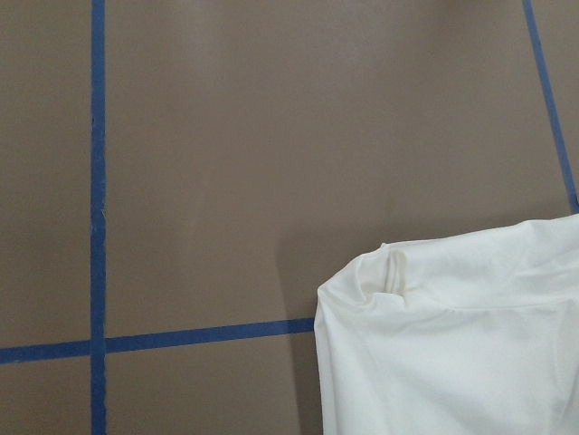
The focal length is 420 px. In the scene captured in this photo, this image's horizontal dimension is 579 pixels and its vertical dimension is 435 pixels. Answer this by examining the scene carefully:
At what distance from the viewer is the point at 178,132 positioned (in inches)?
12.59

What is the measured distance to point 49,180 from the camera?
29.6 cm

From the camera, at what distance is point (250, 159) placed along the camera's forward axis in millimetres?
326

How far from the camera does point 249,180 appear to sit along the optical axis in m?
0.322

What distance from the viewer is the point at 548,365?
13.15 inches

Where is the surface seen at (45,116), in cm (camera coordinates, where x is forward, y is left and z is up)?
(30.4, 17.7, 7.5)

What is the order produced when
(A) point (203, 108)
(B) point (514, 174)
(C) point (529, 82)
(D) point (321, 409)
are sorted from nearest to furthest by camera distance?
(D) point (321, 409), (A) point (203, 108), (B) point (514, 174), (C) point (529, 82)

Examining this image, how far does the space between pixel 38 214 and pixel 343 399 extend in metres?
0.245

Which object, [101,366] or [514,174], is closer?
[101,366]

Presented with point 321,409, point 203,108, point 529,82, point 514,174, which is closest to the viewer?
point 321,409

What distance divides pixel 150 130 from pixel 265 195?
0.099 m

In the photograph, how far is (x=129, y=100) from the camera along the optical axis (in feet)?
1.044

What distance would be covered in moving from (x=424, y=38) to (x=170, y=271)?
29.9 cm

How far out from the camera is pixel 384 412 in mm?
294

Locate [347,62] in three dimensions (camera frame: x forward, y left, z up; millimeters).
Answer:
(360, -49, 135)

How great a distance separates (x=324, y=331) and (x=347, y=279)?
0.040m

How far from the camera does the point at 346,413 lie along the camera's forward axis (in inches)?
11.24

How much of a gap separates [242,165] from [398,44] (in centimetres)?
18.2

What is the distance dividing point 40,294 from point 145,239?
0.247ft

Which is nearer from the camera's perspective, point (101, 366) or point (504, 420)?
point (101, 366)

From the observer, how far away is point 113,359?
0.280m

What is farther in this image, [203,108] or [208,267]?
[203,108]

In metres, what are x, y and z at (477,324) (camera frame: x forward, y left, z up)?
(0.328, -0.146, -0.082)
